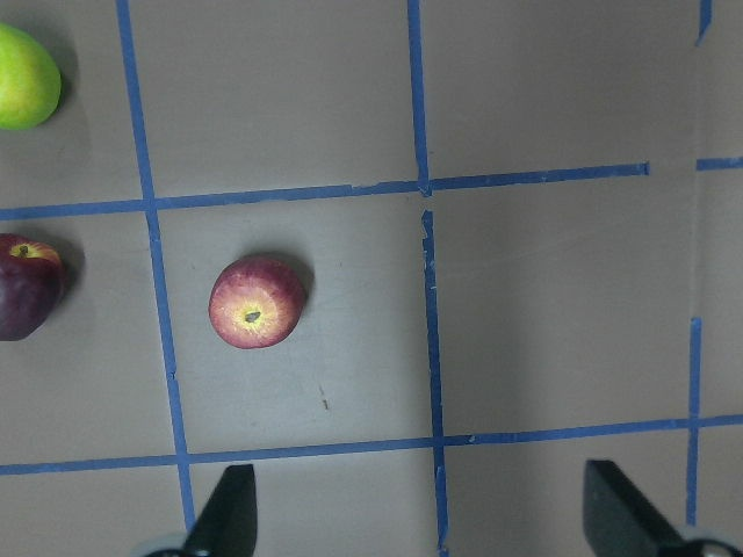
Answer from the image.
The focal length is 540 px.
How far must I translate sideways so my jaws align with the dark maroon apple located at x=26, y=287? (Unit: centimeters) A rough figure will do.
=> 29 cm left
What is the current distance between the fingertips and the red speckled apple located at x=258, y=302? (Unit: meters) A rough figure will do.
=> 0.28 m
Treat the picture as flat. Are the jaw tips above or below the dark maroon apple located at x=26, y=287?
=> below
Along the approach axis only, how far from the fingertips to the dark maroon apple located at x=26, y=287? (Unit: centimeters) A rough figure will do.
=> 26 cm
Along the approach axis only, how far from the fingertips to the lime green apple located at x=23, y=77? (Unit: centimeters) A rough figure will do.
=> 26 cm
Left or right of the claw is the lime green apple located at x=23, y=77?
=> left
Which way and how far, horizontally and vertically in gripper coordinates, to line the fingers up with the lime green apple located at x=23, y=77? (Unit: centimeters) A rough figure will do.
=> 28 cm left / 18 cm up
